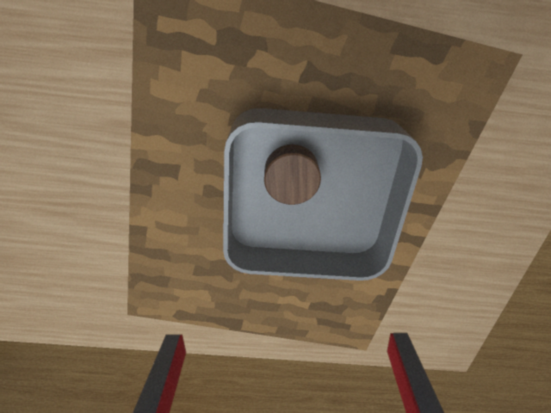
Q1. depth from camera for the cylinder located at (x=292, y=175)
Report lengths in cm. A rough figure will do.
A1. Approximately 26 cm

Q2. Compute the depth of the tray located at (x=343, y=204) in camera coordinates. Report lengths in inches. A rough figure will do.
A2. Approximately 11 in

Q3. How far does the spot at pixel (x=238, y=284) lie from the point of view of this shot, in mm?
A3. Approximately 339 mm

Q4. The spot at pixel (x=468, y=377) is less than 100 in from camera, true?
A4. Yes

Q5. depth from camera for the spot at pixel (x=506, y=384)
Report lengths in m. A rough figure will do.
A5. Approximately 1.44 m

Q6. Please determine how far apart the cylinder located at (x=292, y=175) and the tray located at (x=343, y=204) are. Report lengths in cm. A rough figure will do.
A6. Approximately 6 cm

